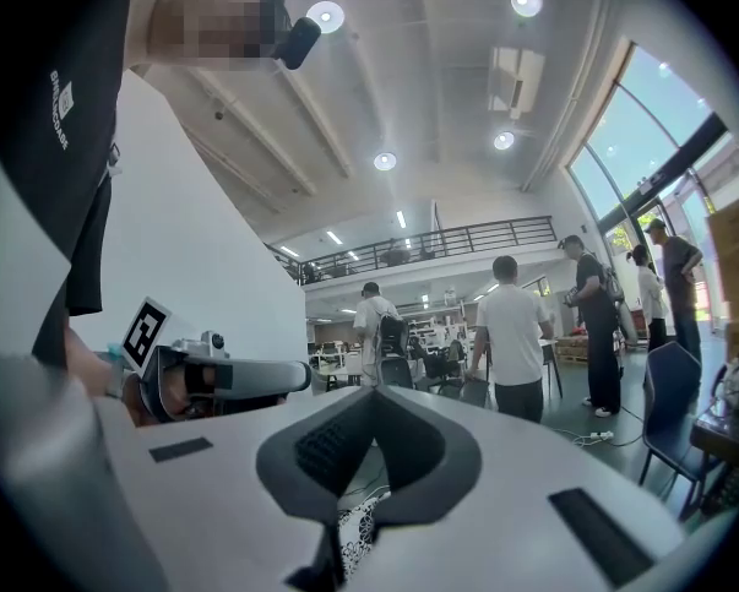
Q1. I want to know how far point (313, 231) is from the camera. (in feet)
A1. 19.9 ft, roughly.

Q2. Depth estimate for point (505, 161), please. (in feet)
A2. Estimated at 12.8 ft.

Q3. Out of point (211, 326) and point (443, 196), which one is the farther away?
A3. Point (443, 196), it's more distant.

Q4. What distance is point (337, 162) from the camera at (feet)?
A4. It's about 15.6 ft away.

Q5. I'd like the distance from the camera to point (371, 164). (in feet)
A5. Point (371, 164) sits about 16.0 ft away.

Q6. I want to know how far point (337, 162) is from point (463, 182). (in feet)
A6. Roughly 12.3 ft.

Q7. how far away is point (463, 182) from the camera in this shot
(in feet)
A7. Around 14.6 ft.

